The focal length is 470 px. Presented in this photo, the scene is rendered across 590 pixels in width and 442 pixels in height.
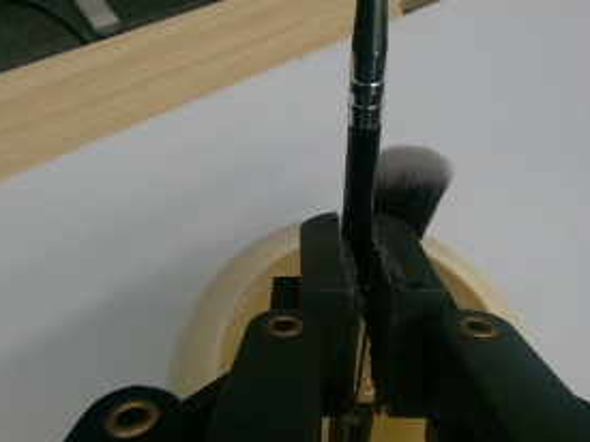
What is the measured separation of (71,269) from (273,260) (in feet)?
0.472

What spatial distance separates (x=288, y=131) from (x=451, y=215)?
107 mm

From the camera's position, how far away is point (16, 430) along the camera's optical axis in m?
0.191

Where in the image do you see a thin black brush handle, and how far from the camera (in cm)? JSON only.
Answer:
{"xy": [365, 95], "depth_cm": 8.6}

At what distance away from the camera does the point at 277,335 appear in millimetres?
72

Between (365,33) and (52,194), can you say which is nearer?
(365,33)

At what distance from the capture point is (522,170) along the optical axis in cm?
28.5

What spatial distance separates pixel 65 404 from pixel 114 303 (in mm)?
46

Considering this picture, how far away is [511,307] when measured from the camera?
23.8cm

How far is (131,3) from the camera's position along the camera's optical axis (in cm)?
127.8

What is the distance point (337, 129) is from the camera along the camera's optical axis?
0.936 ft

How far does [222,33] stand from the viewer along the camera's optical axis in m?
0.345

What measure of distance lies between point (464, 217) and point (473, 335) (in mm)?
205

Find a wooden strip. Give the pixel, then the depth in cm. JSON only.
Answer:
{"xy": [71, 116], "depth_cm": 29.5}

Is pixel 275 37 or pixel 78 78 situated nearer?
pixel 78 78

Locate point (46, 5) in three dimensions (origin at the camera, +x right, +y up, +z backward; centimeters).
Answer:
(-65.1, 56.6, -124.0)

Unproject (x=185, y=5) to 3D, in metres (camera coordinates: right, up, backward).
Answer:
(-0.301, 0.597, -1.299)

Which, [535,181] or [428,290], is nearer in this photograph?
[428,290]

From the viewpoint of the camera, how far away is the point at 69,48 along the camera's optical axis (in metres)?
1.182
